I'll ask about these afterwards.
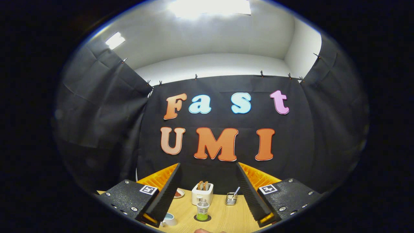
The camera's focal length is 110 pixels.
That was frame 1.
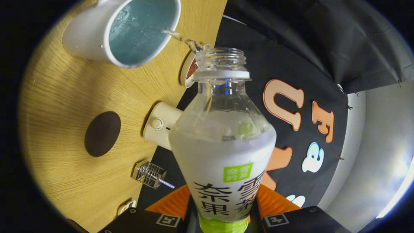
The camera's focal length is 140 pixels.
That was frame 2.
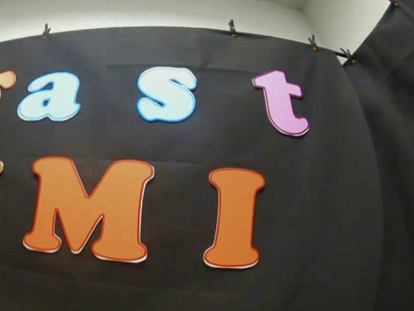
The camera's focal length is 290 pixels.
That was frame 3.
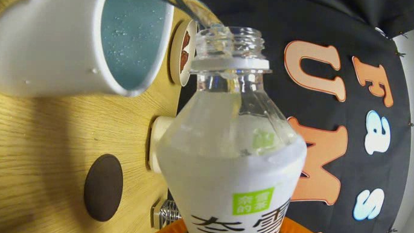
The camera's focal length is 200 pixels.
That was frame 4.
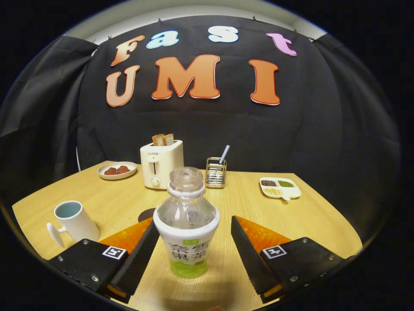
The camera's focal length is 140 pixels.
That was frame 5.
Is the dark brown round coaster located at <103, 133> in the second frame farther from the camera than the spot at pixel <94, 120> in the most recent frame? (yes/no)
no

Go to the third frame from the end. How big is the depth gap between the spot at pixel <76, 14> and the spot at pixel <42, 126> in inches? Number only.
29.9

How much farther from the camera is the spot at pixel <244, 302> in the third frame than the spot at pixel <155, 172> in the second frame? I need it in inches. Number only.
7.4

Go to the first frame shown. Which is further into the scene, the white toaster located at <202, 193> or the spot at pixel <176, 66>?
spot at pixel <176, 66>

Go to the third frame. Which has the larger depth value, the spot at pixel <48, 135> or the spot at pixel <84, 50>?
spot at pixel <84, 50>

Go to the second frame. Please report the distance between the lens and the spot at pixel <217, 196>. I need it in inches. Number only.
2.9

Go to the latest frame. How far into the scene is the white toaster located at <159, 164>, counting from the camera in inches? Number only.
16.3

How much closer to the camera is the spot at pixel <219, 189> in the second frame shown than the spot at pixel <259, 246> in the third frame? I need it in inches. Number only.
25.2

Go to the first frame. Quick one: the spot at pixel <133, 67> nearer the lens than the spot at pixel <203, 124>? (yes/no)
no

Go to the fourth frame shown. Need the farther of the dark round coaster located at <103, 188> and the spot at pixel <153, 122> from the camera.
spot at pixel <153, 122>

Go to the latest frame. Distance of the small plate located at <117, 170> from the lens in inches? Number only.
20.3

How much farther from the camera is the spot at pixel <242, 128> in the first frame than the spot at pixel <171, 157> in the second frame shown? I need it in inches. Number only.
8.2

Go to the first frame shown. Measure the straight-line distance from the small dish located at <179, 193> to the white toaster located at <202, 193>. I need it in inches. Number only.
10.7

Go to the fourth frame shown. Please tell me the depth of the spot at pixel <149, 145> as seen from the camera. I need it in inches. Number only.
15.0

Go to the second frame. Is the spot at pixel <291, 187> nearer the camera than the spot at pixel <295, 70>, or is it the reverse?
spot at pixel <291, 187>

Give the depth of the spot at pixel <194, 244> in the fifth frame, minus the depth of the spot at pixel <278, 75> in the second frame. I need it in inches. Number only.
-25.1

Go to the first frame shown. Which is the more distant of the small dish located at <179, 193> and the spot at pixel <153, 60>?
spot at pixel <153, 60>

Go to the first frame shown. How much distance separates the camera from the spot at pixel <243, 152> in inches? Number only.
28.7

